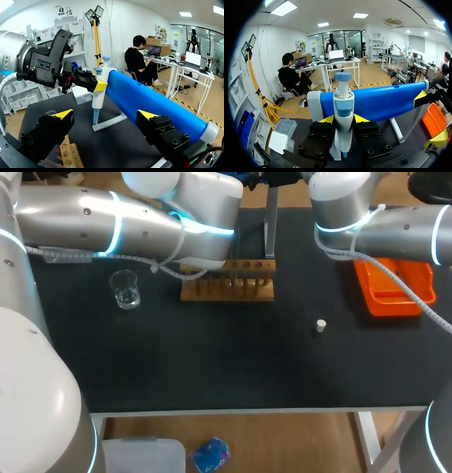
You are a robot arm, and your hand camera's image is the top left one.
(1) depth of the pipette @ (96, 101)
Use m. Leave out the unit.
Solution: 0.228
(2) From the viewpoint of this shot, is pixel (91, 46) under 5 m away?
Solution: yes
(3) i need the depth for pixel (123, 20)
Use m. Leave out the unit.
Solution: 2.277
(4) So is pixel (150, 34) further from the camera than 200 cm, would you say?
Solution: yes
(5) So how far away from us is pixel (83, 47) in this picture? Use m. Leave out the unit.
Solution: 1.969
